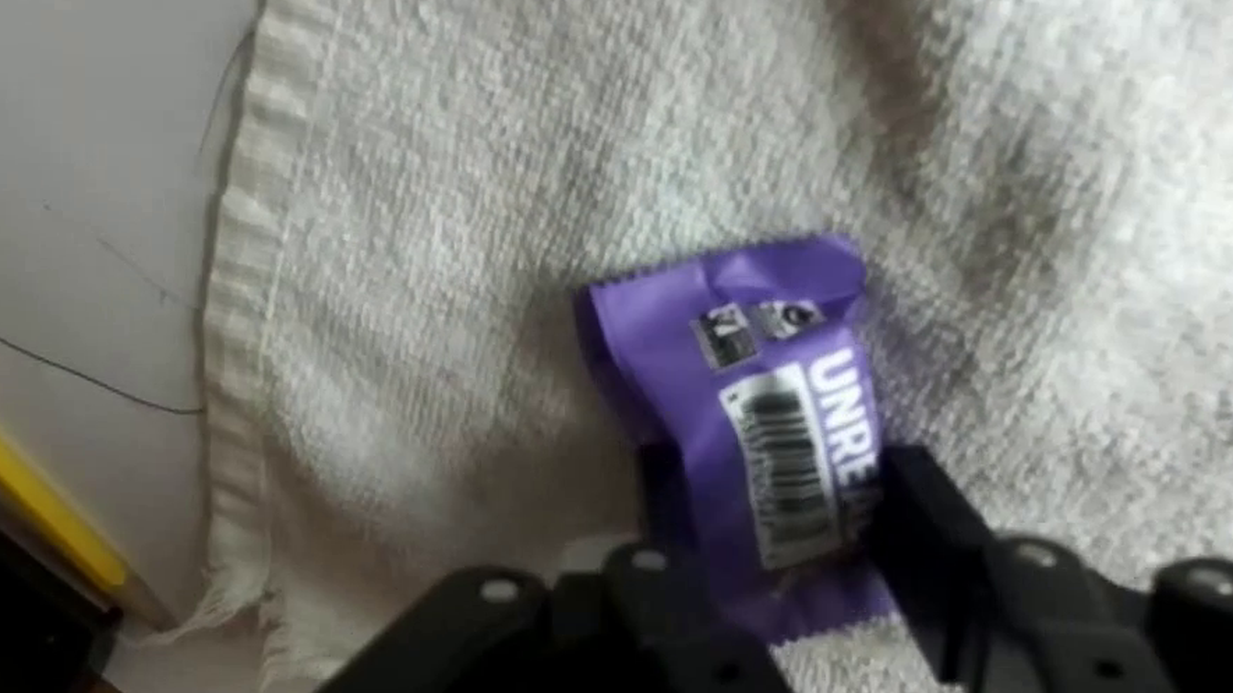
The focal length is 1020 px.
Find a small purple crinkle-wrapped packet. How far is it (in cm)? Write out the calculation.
Pixel: (725, 359)
Endpoints: (710, 254), (805, 634)
Apparent span = sqrt((805 - 710)^2 + (634 - 254)^2) = 392 px
True span ≈ 6.1 cm
Distance from the camera = focal length * true span / apparent span = 1020 * 6.1 / 392 = 15.9 cm
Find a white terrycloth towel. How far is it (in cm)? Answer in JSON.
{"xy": [1109, 87], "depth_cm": 14.4}
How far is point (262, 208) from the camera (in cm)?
19.4
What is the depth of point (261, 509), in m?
0.221
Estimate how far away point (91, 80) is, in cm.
19.5
